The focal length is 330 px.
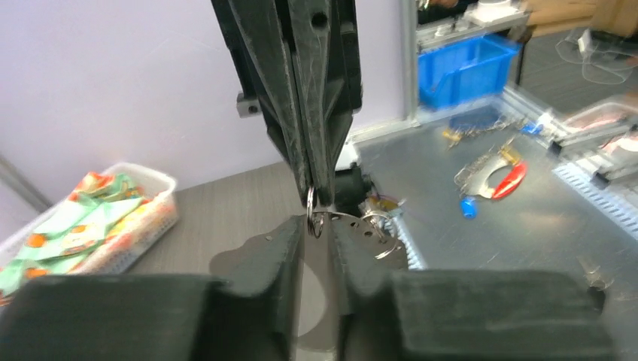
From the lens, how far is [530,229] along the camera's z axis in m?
0.573

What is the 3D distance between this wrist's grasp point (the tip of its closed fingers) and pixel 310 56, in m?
0.074

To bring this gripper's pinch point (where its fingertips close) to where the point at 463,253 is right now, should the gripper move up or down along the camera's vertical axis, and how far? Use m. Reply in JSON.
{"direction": "down", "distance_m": 0.106}

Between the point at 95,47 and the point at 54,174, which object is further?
the point at 54,174

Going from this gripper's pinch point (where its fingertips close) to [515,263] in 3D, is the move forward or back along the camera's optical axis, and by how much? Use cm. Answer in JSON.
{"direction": "forward", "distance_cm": 38.4}

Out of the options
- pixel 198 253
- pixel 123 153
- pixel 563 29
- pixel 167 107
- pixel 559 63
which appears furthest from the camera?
pixel 563 29

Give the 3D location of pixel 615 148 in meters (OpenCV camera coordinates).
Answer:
(0.617, -0.071, 0.669)

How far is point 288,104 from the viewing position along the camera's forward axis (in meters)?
0.145

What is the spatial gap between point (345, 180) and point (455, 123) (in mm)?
443

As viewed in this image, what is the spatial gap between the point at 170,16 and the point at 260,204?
43.7 centimetres

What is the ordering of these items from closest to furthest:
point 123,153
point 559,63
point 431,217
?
point 431,217, point 123,153, point 559,63

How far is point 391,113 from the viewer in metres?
0.901

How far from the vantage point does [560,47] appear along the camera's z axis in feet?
9.061

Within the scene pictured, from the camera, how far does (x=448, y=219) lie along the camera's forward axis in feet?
2.055

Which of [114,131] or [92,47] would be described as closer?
[92,47]

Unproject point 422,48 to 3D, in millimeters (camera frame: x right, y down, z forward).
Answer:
(381, -493, 1189)

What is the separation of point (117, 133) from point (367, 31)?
0.643 metres

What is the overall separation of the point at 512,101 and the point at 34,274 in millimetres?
1142

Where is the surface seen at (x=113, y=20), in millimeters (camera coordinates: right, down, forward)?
(-407, -321, 637)

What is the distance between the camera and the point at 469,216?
0.621 meters

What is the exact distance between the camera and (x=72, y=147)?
786mm

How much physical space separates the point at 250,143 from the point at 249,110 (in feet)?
2.228

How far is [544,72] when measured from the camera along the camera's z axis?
8.212 feet

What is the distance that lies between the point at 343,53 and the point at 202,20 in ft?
2.018

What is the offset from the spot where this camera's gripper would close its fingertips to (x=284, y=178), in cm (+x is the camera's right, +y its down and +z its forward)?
(-8.6, -2.8, 67.9)

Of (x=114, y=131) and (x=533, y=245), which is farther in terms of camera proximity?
(x=114, y=131)

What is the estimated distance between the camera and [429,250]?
58.5cm
